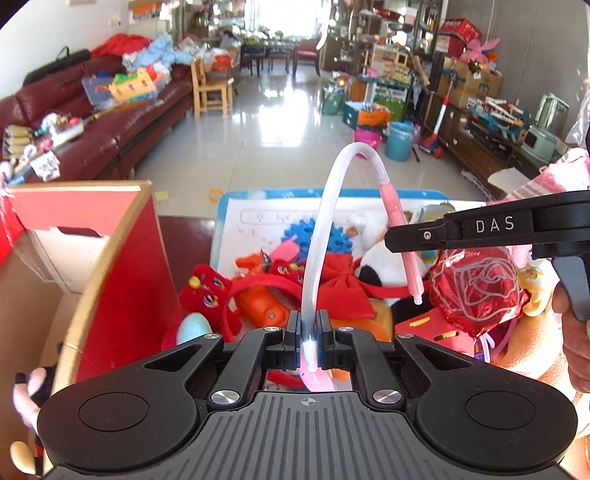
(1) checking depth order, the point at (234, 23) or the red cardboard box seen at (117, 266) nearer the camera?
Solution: red cardboard box seen at (117, 266)
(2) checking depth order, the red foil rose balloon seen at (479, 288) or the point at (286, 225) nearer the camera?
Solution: red foil rose balloon seen at (479, 288)
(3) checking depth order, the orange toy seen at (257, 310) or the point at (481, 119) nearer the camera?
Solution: orange toy seen at (257, 310)
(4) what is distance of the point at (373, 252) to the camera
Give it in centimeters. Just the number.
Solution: 35.8
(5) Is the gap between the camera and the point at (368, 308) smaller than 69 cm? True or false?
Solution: True
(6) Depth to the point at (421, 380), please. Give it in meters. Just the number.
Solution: 0.069
